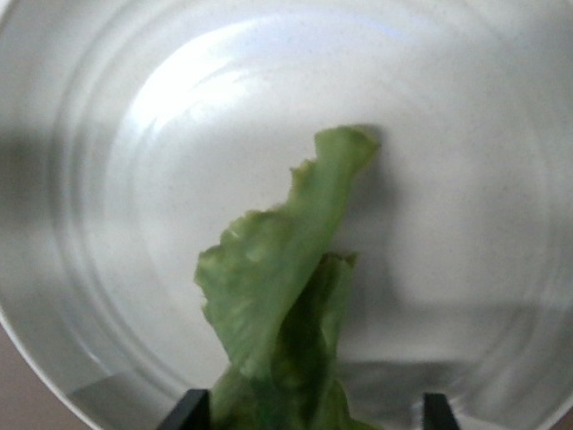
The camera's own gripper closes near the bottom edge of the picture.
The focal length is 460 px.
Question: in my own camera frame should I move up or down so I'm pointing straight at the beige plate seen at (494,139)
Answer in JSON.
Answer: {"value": "up"}

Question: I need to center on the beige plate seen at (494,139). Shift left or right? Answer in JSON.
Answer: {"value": "right"}

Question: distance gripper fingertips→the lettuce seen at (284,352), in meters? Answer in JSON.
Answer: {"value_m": 0.052}

